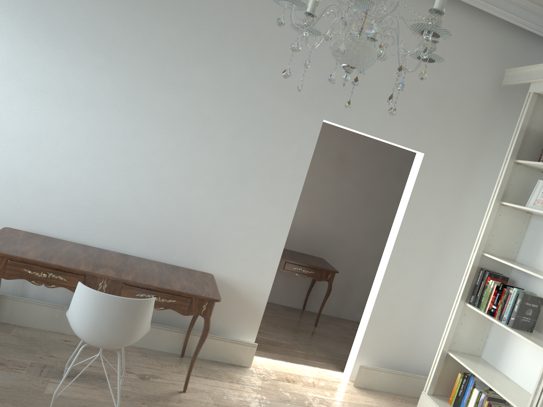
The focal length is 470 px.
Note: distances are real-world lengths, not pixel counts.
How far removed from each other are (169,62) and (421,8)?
77.2 inches

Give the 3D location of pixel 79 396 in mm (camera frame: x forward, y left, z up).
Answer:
(2674, 1090, -1099)

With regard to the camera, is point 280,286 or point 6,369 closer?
point 6,369

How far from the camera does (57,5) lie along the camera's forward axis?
10.0ft

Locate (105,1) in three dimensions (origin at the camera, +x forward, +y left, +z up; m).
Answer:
(3.12, 1.10, 1.34)

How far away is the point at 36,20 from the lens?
10.0 feet

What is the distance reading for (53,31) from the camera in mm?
3084

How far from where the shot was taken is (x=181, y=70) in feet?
10.8

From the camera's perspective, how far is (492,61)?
3.81m

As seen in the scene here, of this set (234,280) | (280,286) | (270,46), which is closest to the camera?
(270,46)

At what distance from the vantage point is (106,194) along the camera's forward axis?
3322 mm

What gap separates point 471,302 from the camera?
11.8ft

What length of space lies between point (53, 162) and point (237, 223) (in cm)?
135

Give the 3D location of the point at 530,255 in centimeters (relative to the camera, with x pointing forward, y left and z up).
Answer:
(357, -196, -39)

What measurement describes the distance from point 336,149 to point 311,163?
0.34m

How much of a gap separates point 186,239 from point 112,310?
1.14 meters

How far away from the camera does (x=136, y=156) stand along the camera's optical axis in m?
3.32

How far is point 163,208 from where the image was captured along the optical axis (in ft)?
11.2

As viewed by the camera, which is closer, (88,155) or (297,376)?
(88,155)

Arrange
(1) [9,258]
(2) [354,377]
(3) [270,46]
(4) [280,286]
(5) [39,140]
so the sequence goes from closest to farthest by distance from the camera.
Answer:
(1) [9,258] → (5) [39,140] → (3) [270,46] → (2) [354,377] → (4) [280,286]

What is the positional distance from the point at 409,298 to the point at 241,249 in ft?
5.02

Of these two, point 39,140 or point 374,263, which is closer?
point 39,140

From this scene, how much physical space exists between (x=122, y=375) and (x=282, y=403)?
3.68 feet
